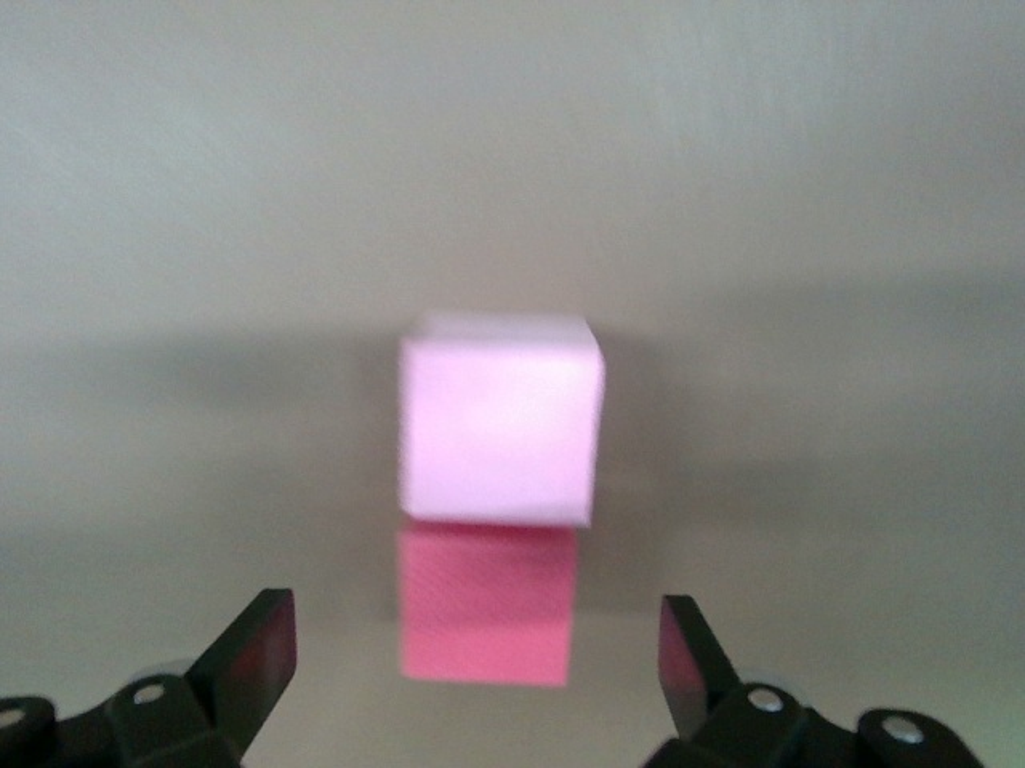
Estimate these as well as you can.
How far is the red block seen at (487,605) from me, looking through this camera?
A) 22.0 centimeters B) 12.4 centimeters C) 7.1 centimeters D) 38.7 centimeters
A) 22.0 centimeters

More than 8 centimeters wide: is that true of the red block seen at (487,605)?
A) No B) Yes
A) No

